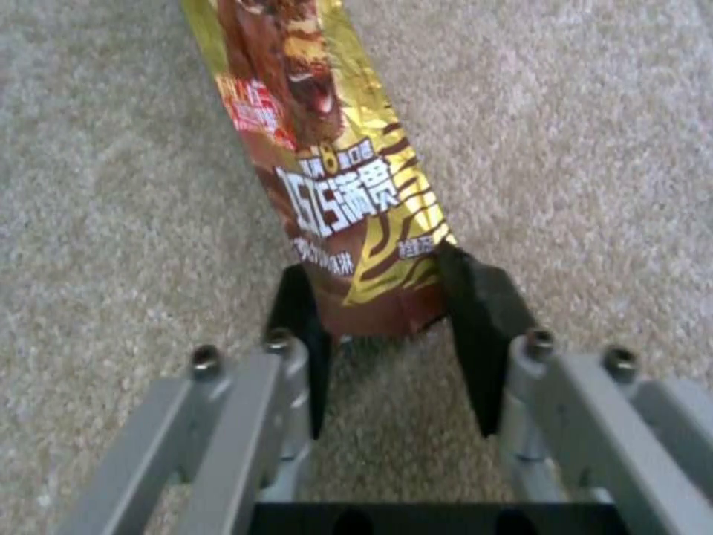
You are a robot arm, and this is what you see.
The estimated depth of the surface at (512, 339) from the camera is 8.3 cm.
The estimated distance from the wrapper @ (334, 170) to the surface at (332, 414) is 5.7 cm.
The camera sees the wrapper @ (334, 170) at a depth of 10.4 cm.
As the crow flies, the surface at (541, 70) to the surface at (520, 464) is 14.1 cm.
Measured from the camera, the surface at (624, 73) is 17.1 cm away.
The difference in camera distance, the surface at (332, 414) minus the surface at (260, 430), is 5.2 cm.
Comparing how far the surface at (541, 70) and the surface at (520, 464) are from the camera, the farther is the surface at (541, 70).
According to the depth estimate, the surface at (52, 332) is 11.6 cm from the camera.
